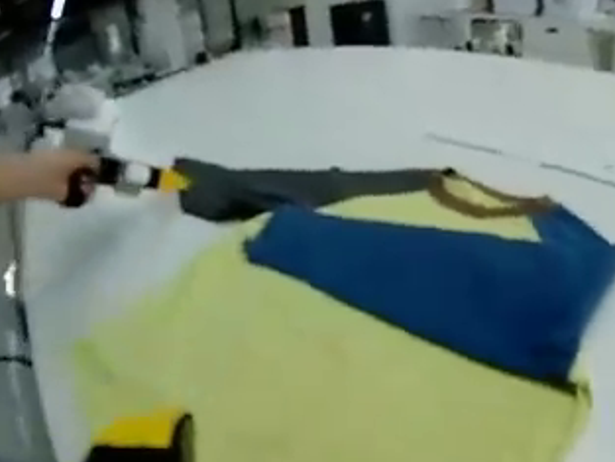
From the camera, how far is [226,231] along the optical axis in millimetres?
451

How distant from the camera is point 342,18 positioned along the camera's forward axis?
264.7cm

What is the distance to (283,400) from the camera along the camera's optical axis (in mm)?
252

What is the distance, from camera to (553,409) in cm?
19.0

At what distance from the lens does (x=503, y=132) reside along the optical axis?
1.744ft

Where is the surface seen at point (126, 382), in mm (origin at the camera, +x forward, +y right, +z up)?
(293, -151, -115)

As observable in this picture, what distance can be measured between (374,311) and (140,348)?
19.9 centimetres

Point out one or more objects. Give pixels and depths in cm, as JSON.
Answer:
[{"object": "garment", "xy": [366, 374], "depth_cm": 25.4}]

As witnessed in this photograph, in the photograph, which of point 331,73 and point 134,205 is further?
point 331,73

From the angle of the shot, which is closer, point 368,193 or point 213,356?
point 213,356

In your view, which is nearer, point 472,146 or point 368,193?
point 368,193

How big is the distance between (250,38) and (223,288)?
6557 mm

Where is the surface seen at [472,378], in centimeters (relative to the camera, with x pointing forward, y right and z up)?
(22.8, 9.8, -9.2)

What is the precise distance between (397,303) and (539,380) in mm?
118

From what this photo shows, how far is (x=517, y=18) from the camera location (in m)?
1.95

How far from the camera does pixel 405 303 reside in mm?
295

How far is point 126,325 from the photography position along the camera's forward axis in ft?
1.15

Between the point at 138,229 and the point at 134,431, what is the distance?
17.74 inches
